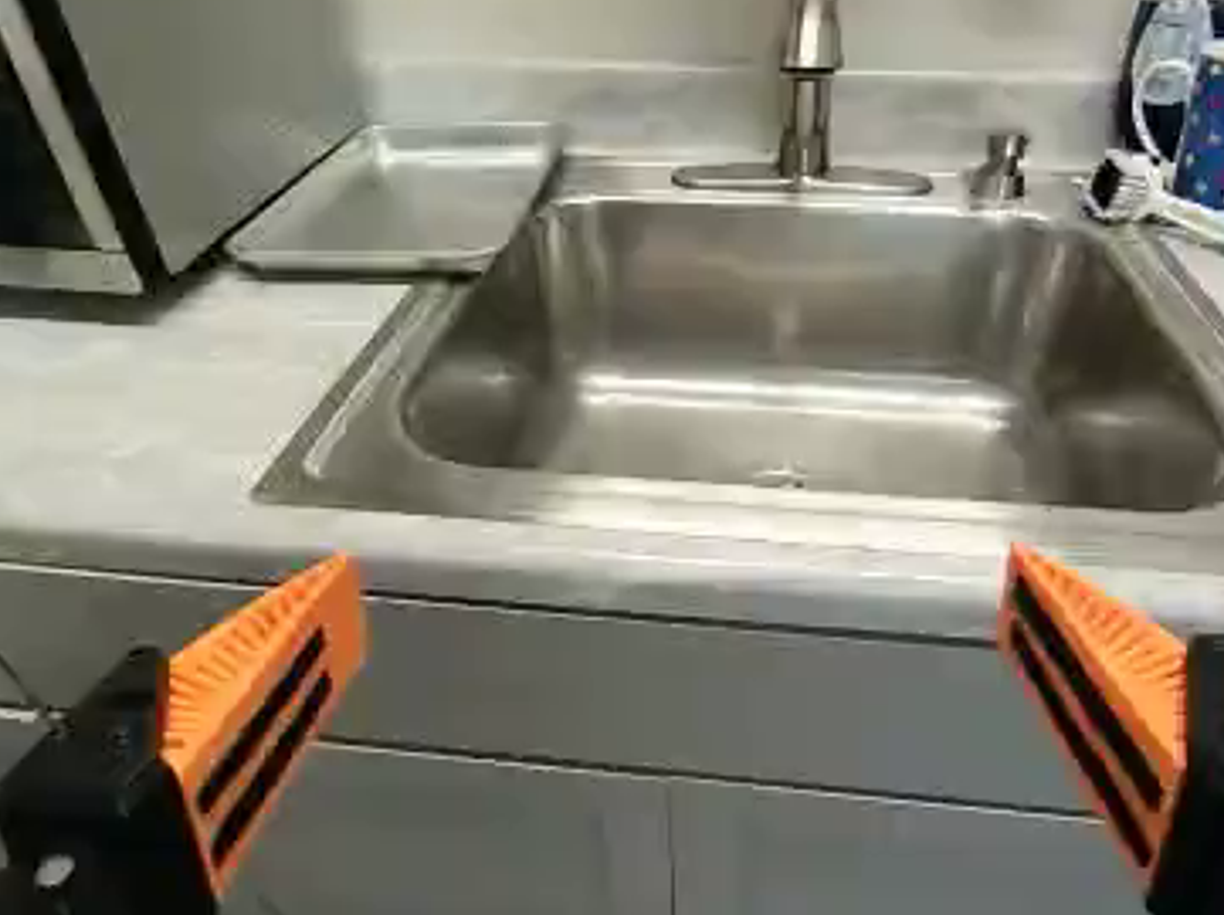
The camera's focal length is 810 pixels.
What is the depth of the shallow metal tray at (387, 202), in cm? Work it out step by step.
True size: about 24.3 cm
Endpoints: (268, 206), (536, 199)
Size in the image = sqrt((536 - 268)^2 + (206 - 199)^2) = 268 px
Depth = focal length * true size / size in the image = 810 * 24.3 / 268 = 73.4 cm
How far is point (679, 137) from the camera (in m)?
0.89
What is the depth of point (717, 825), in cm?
56.3
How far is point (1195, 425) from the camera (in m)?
0.54
